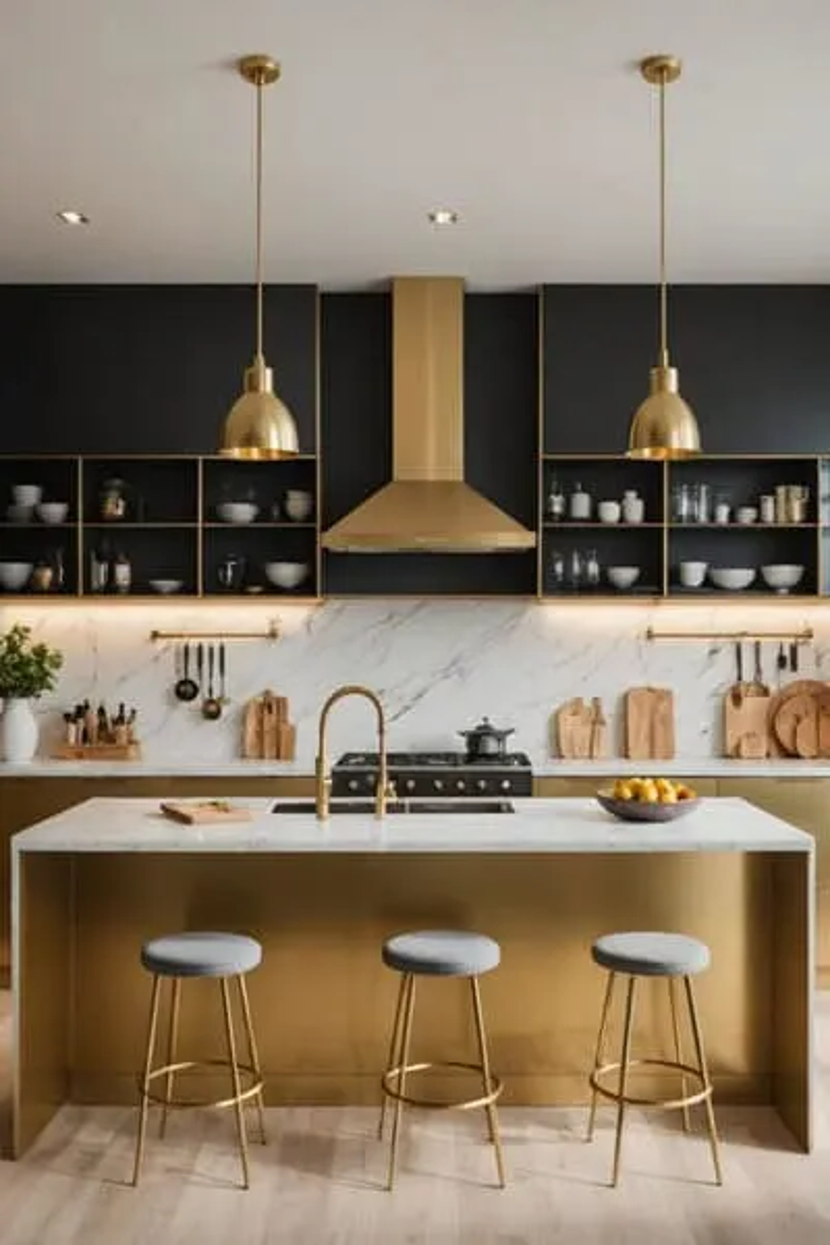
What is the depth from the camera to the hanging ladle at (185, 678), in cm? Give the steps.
Edge pixels: (186, 642), (186, 703)
Physical size across the view ~ 27.2 cm
Size in the image = 703 - 642 = 61 px
Focal length ~ 1370 px
Depth = focal length * physical size / size in the image = 1370 * 27.2 / 61 = 610.9 cm
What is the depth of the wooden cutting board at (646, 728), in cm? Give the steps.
Edge pixels: (649, 686), (649, 760)
Physical size across the view ~ 32.9 cm
Size in the image = 760 - 686 = 74 px
Depth = focal length * physical size / size in the image = 1370 * 32.9 / 74 = 609.1 cm
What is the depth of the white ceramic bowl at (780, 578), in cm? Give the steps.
Edge pixels: (760, 571), (805, 571)
Physical size across the view ~ 19.3 cm
Size in the image = 805 - 760 = 45 px
Depth = focal length * physical size / size in the image = 1370 * 19.3 / 45 = 587.6 cm
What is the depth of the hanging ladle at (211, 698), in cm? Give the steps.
Edge pixels: (212, 644), (212, 722)
Physical size across the view ~ 34.5 cm
Size in the image = 722 - 644 = 78 px
Depth = focal length * physical size / size in the image = 1370 * 34.5 / 78 = 606.0 cm
